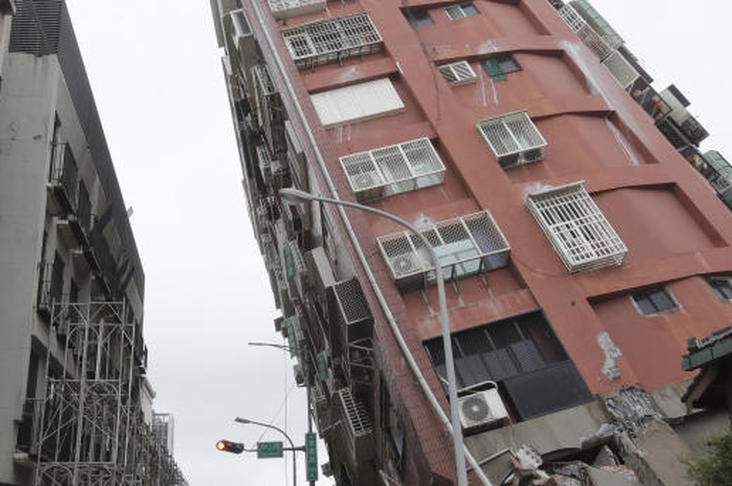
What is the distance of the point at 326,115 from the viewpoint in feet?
86.2

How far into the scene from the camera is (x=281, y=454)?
34.0 meters

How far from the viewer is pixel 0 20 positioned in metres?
20.7

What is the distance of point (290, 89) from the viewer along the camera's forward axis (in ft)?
88.8

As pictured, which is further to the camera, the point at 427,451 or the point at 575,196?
the point at 575,196

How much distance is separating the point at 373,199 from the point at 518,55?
9412 millimetres

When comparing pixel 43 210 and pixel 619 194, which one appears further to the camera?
pixel 619 194

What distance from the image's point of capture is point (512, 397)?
758 inches

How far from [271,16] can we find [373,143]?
8.31m

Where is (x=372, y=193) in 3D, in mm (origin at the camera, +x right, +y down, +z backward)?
(213, -1610, -23565)

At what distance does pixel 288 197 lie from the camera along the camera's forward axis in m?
13.9

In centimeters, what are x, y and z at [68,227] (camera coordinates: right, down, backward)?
(-953, -49, -2295)

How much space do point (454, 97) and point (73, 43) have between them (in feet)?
46.7

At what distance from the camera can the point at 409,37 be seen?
28.2 m

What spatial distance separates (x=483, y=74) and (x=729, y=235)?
414 inches

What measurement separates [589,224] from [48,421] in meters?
17.1

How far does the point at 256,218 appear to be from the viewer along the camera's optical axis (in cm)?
5336

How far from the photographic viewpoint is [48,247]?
21.7 m

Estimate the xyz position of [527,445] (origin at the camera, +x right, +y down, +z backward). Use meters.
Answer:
(4.14, 5.21, -18.14)

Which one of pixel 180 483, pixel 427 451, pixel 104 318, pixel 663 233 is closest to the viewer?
pixel 427 451

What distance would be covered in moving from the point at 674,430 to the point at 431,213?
9.69 m

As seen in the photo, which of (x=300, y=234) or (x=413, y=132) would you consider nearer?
(x=413, y=132)

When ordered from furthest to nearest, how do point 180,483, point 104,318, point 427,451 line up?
1. point 180,483
2. point 104,318
3. point 427,451
